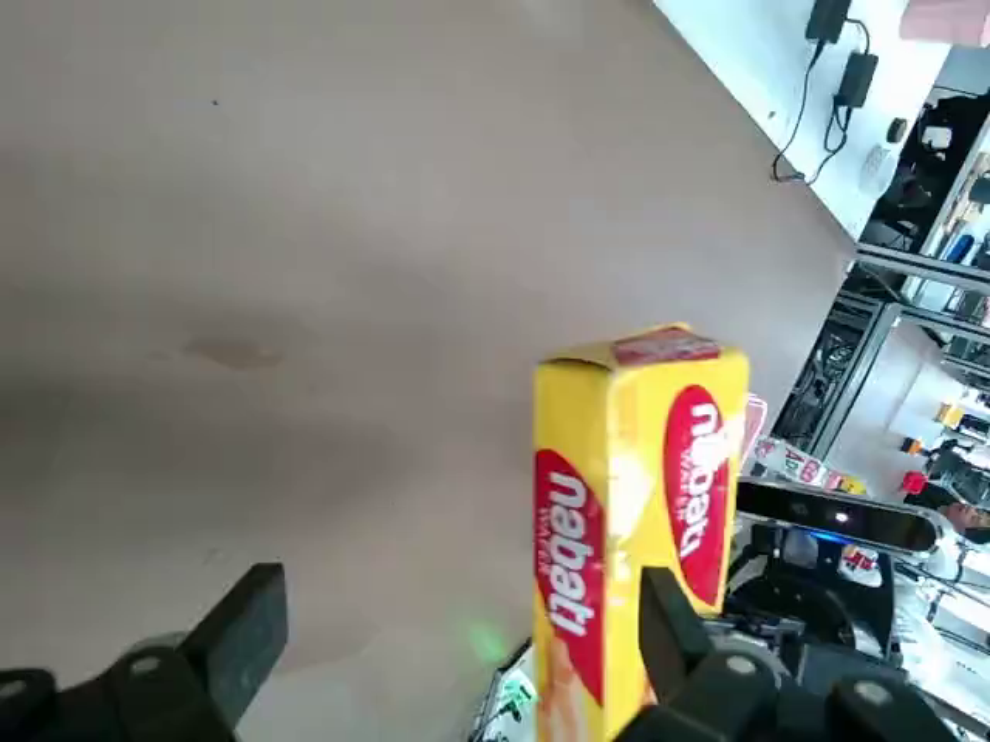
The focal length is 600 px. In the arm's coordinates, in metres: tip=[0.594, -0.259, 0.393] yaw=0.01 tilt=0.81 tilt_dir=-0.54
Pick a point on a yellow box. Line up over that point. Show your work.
Yellow box: pixel (638, 424)
Where the gripper would land: (111, 247)
Offset right in the picture ≈ 0.071 m
Offset up in the picture ≈ 0.014 m (measured in the arm's xy plane; from this camera angle, the point appears below the landing spot)
Picture right, in the arm's axes = (cos(yaw), sin(yaw)) = (cos(0.01), sin(0.01)) = (1.000, 0.010)
Picture up, in the arm's axes = (-sin(yaw), cos(yaw)) = (-0.010, 1.000)
Move = offset right × picture right + offset up × picture up = 0.071 × (1.000, 0.010) + 0.014 × (-0.010, 1.000) = (0.071, 0.015) m
Target = tip + move = (0.594, -0.259) + (0.071, 0.015) = (0.665, -0.244) m
Length of the move = √(0.071² + 0.015²) = 0.073 m
Lined up before moving (within 0.02 m)? 0.073 ≥ 0.02, so no
